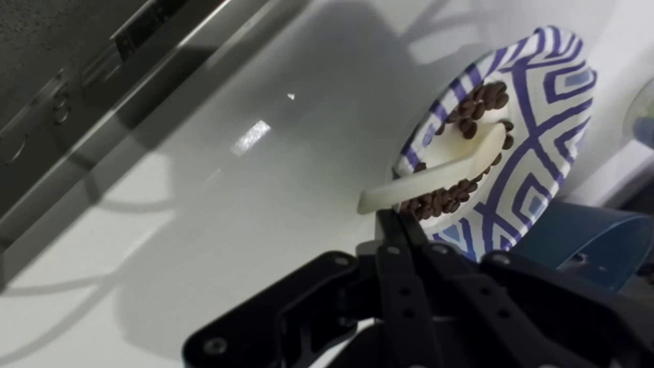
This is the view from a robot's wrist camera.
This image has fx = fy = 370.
The distance between the lens and pixel <89, 267> is 184mm.
Of pixel <139, 189> and pixel <363, 137>, the more remote from the camera is pixel <363, 137>.
The camera's distance to pixel <475, 273> comes out to 109mm.
Pixel <599, 164> appears at a camera distance of 362mm.
Pixel <20, 30> lies at roughly 877mm from the camera.
The camera is separated from pixel <314, 200> by 225mm.
